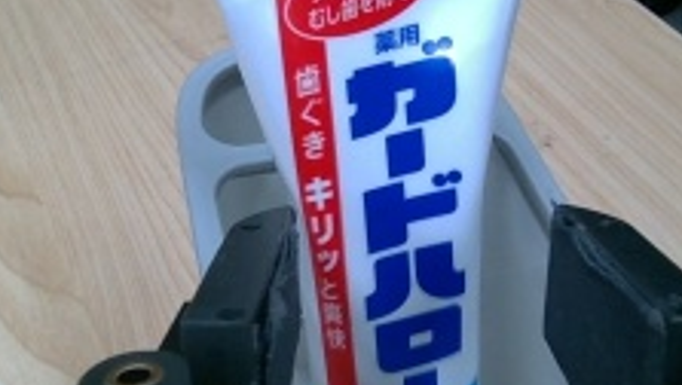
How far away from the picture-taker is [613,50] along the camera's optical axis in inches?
14.31

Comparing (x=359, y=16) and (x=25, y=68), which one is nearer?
(x=359, y=16)

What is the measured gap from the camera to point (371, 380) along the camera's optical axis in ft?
0.41

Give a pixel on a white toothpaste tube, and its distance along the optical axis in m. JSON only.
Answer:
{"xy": [380, 197], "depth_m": 0.098}

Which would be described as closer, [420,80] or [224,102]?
[420,80]

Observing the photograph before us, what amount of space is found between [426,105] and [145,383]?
0.170 feet

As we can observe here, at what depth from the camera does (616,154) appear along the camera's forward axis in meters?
0.32

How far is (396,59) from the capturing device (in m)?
0.09

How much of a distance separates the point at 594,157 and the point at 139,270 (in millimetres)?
211

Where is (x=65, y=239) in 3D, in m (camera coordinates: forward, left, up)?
(0.268, 0.109, -0.019)

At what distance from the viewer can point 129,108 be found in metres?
0.32

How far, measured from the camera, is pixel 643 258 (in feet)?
0.27

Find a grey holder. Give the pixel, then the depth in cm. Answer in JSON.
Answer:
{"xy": [221, 111], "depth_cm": 15.8}

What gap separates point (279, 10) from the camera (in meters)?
0.09

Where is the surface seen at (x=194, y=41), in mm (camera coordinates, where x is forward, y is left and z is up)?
(349, 75, 78)

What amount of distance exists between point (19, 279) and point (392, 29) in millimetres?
217

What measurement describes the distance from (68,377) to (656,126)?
0.29 meters

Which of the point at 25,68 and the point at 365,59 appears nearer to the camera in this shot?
the point at 365,59

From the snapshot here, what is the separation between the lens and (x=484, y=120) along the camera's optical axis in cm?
9.7
